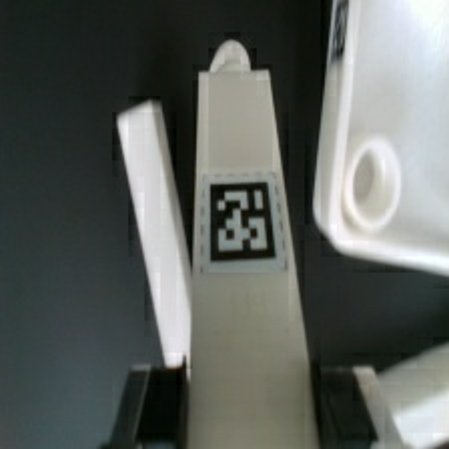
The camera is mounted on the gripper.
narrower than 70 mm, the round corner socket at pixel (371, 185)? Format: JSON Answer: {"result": true}
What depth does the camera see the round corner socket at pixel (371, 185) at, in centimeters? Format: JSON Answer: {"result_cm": 21.2}
